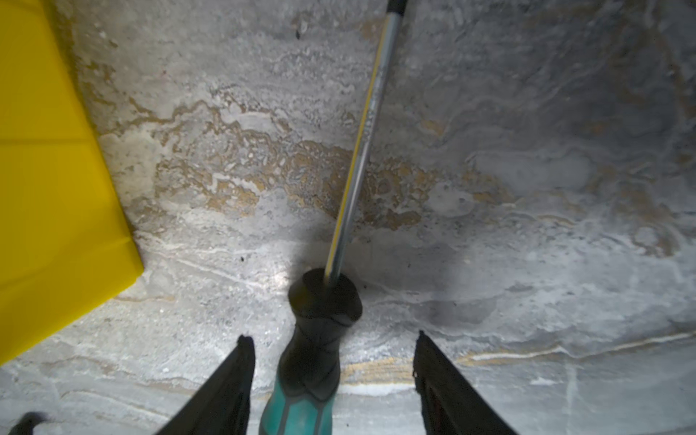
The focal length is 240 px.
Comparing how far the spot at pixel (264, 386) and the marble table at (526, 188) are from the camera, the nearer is the marble table at (526, 188).
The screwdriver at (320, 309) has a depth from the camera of 9.2 centimeters.
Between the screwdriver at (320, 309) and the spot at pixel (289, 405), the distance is 3.6 centimeters.
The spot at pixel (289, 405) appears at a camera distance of 9.2 centimeters.
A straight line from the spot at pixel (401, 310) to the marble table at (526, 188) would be 6.7 centimeters long.
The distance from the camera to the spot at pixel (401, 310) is 10.9 centimeters.
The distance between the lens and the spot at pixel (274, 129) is 9.8 centimeters.
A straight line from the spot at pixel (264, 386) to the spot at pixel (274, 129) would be 12.2 centimeters long.
